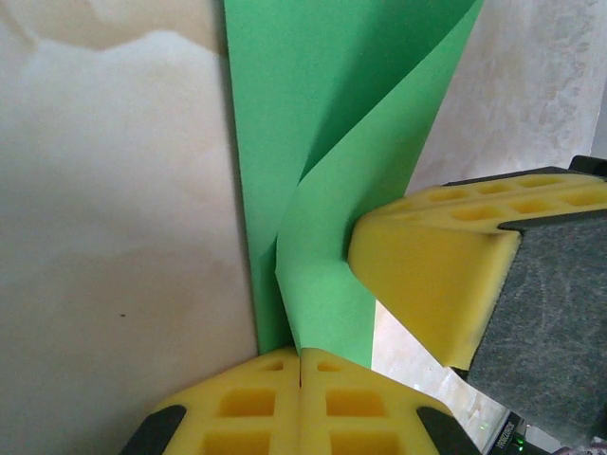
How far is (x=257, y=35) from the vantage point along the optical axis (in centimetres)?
6.7

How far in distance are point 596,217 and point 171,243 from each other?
0.079m

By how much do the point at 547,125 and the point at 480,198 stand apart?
22.0 cm

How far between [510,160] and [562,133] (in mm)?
151

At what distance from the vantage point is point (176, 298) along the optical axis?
0.068 metres

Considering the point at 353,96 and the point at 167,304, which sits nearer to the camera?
the point at 167,304

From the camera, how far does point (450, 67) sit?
0.333 feet

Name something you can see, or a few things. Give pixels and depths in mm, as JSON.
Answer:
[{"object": "paper", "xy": [322, 114], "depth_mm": 83}]

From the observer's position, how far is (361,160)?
0.307 ft

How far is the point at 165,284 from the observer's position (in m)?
0.066

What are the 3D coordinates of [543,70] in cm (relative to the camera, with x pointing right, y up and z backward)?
(15.3, 9.9, -22.8)

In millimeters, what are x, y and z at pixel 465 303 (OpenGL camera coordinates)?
(35, -15, -77)

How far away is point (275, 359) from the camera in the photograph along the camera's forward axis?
84mm

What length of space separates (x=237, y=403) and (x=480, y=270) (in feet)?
0.181

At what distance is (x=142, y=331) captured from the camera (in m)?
0.064

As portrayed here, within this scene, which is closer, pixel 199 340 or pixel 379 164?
pixel 199 340

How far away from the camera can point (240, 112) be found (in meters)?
0.068

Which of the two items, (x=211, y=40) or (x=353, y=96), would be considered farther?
(x=353, y=96)
